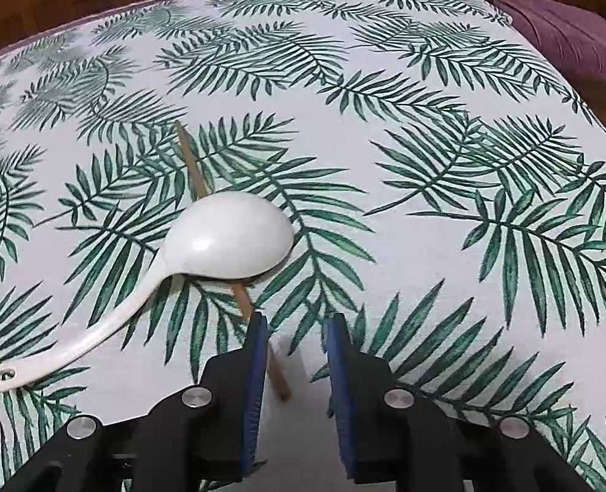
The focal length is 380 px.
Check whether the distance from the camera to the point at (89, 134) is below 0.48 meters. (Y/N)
Y
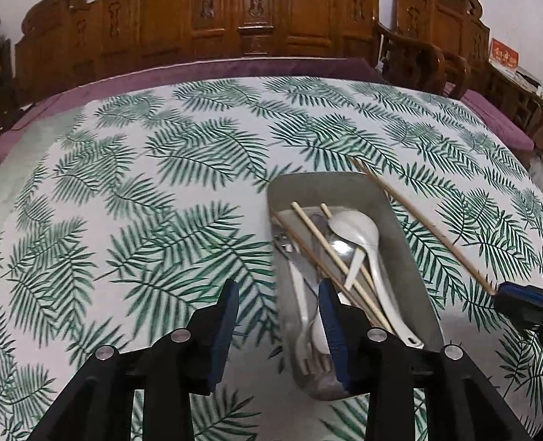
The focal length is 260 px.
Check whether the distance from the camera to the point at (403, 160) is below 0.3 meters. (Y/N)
N
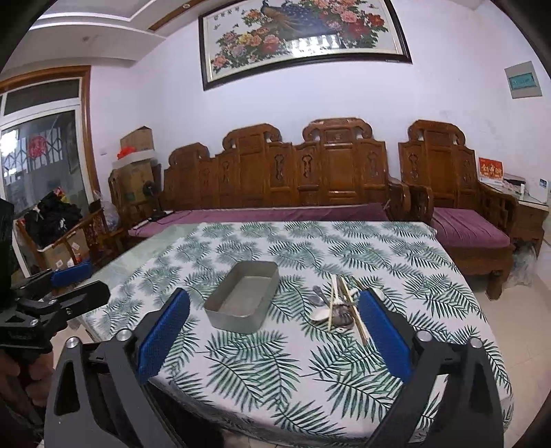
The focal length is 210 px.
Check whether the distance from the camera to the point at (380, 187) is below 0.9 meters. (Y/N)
N
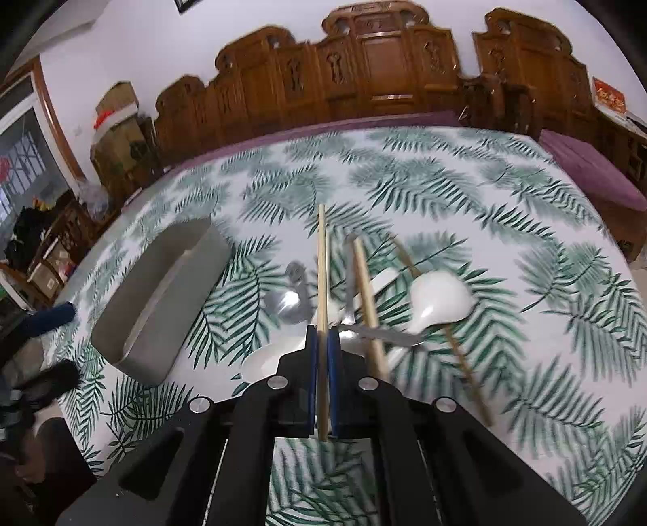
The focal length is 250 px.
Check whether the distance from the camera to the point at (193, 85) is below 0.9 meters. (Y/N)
N
